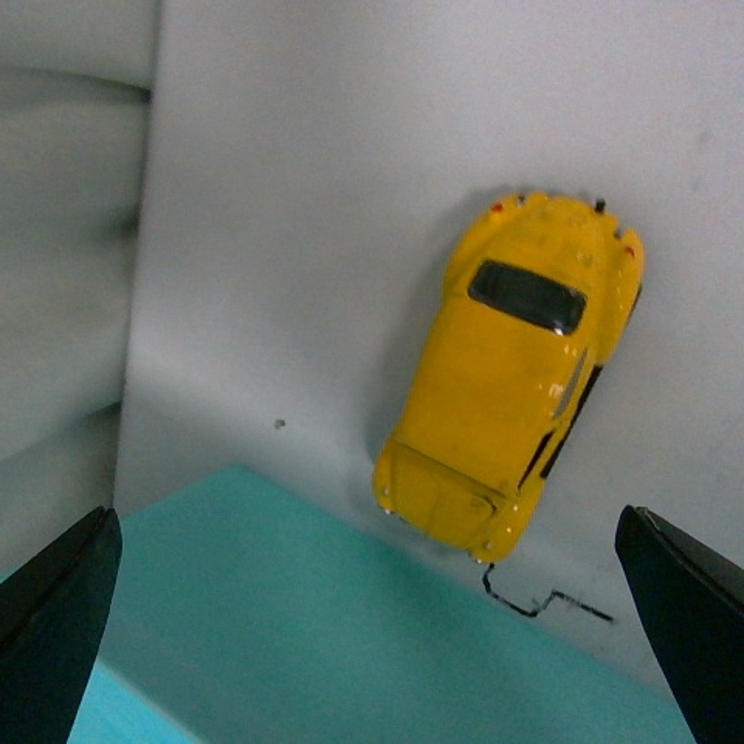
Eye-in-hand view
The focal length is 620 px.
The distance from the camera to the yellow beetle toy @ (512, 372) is 14.4 cm.
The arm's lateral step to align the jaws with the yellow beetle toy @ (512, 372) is 4.0 cm right.
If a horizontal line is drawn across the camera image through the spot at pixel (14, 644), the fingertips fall above it.
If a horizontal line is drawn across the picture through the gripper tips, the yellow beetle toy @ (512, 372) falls above it.
